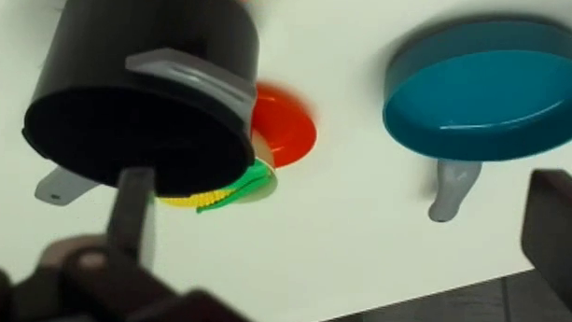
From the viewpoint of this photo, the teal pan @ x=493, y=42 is 36.4 centimeters away.
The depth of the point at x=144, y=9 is 31.7 centimeters.
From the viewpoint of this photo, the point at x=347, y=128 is 47.9 centimeters away.
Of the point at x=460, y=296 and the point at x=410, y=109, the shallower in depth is the point at x=410, y=109.
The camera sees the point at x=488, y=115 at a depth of 44.1 centimeters.
